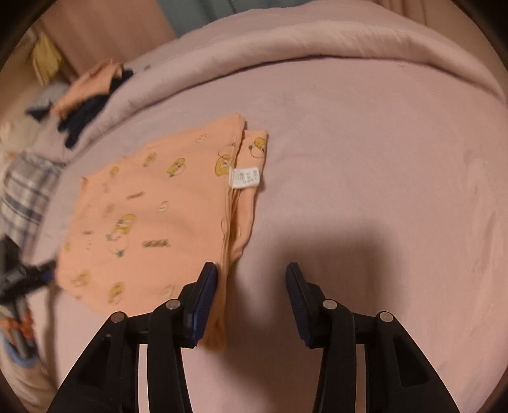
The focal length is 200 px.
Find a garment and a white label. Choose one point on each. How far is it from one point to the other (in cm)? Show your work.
Garment: at (163, 211), depth: about 18.7 cm
White label: at (240, 177), depth: about 17.7 cm
Offset across the image: about 8.7 cm
Depth offset = 18.7 - 17.7 = 1.0 cm
Total distance = sqrt(offset across the image^2 + depth offset^2) = sqrt(8.7^2 + 1.0^2) = 8.8 cm
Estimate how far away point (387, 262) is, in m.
0.116
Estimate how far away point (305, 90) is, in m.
0.236
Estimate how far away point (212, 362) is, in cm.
11.8
